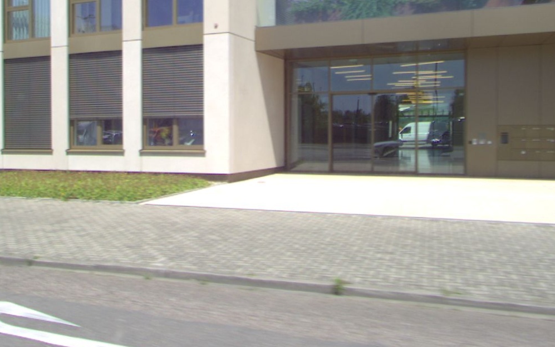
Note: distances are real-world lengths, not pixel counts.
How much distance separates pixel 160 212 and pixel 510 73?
39.7 feet

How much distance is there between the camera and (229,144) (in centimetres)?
1549

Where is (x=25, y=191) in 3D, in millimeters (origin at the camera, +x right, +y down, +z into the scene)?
(-6075, 435, 12535)

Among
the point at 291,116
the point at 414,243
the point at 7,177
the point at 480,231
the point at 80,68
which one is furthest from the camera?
the point at 291,116

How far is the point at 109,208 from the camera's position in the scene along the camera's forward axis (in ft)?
35.3

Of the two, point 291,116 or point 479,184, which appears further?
point 291,116

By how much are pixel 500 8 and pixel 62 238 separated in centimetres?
1260

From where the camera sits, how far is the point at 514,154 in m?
17.5

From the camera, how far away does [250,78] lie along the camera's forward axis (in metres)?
16.5

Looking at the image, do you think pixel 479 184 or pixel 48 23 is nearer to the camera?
pixel 479 184

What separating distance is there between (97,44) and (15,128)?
14.0 feet

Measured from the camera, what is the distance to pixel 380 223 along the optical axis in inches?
377

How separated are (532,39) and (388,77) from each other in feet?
13.6

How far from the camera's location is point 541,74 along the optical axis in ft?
56.3

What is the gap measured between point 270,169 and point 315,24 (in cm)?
484

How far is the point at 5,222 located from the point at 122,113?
25.4 feet

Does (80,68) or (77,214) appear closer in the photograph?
(77,214)

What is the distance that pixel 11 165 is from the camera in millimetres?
17552

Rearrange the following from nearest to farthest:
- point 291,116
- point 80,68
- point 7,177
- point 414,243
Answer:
point 414,243
point 7,177
point 80,68
point 291,116

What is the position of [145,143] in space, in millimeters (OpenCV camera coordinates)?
(-4060, -874, 16404)

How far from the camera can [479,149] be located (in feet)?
58.3

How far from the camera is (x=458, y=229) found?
911cm

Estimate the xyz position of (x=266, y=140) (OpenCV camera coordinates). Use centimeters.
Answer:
(-38, -103, 1785)
